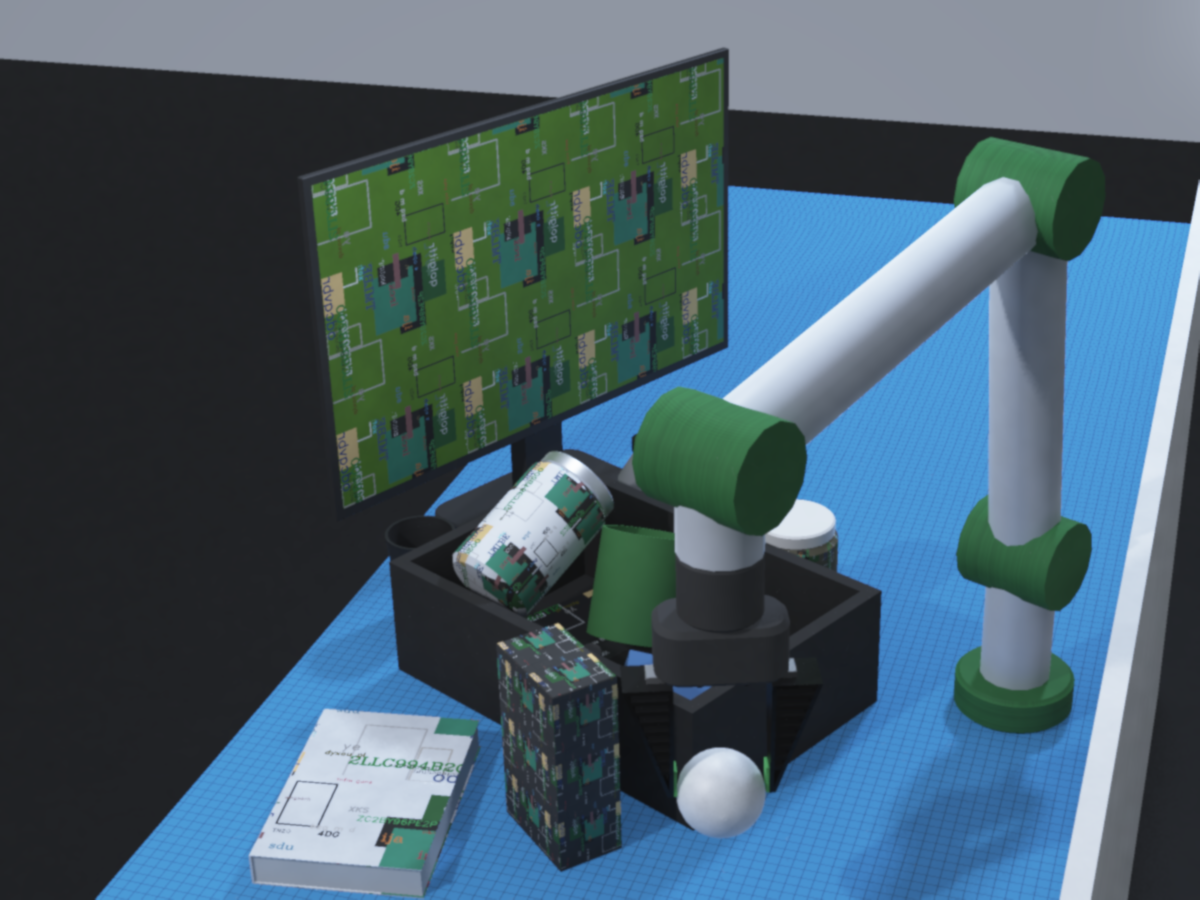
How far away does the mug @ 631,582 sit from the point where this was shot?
1.81 m
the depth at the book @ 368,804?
1.66 m
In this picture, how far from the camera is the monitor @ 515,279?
2.03 m
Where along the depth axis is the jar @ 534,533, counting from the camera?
1.80 m
